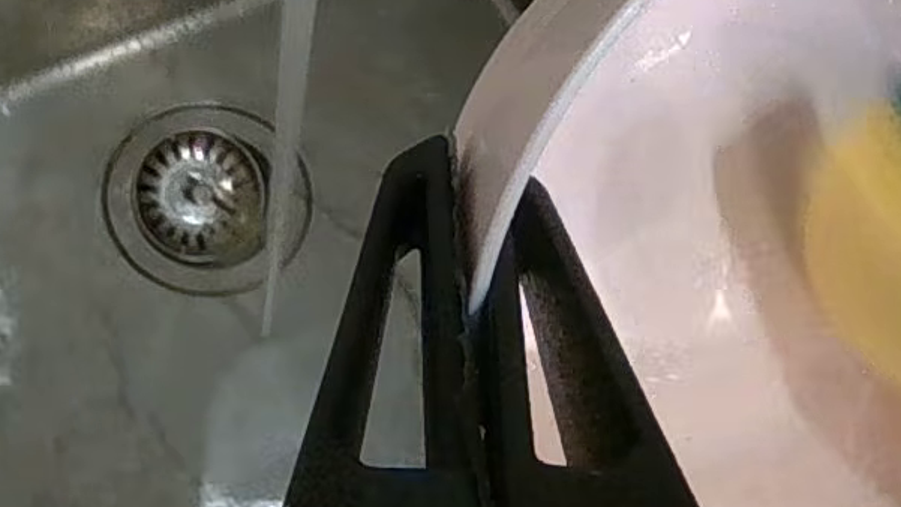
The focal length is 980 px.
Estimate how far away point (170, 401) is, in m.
0.527
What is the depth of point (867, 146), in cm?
17.4
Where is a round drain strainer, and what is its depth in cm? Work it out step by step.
Location: (186, 180)
Opposite edges: (184, 291), (190, 105)
Size in pixels = √((190 - 184)² + (291 - 105)²) = 186 px
Physical size ≈ 11.2 cm
Depth = focal length · physical size / size in pixels = 980 · 11.2 / 186 = 59.0 cm
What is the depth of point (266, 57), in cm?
59.8
